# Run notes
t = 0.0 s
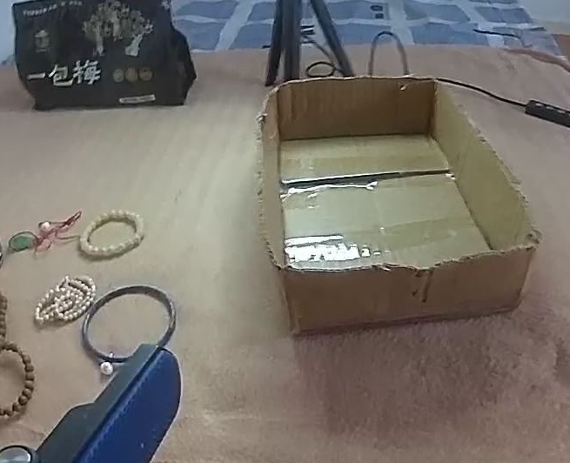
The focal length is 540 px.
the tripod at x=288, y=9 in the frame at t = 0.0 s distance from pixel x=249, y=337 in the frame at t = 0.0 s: 34.6 cm.
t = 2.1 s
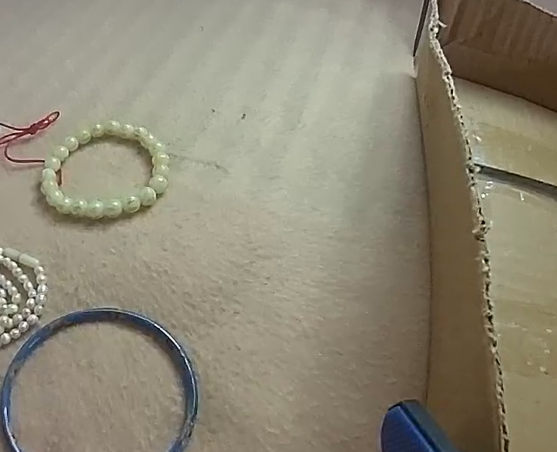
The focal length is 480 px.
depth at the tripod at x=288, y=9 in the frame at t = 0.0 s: 52.6 cm.
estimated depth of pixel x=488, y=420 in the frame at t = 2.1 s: 9.5 cm.
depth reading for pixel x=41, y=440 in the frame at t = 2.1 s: 13.5 cm.
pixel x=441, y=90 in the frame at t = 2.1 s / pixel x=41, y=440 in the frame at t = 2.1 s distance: 19.8 cm.
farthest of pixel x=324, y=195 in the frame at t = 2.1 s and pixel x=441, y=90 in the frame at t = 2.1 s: Pixel x=324, y=195 in the frame at t = 2.1 s.
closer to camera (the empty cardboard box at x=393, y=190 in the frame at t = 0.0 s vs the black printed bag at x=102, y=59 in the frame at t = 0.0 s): The empty cardboard box.
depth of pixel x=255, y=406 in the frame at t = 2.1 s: 15.3 cm.
